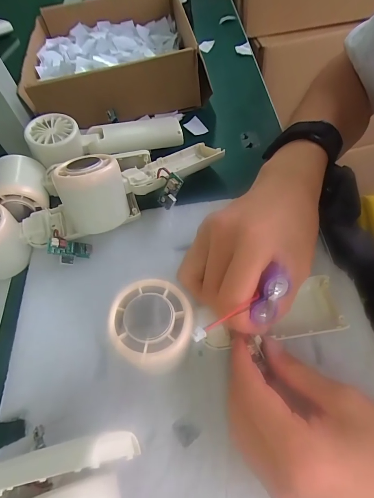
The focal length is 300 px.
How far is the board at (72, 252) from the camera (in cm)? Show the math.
Edges: (47, 247), (90, 256)
True size: about 3.9 cm
Apparent size = sqrt((90 - 47)^2 + (256 - 247)^2) = 44 px
Depth = focal length * true size / apparent size = 300 * 3.9 / 44 = 26.6 cm
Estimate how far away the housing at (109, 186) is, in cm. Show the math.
Edges: (55, 191), (225, 154)
True size: about 16.2 cm
Apparent size = sqrt((225 - 55)^2 + (191 - 154)^2) = 174 px
Depth = focal length * true size / apparent size = 300 * 16.2 / 174 = 27.9 cm
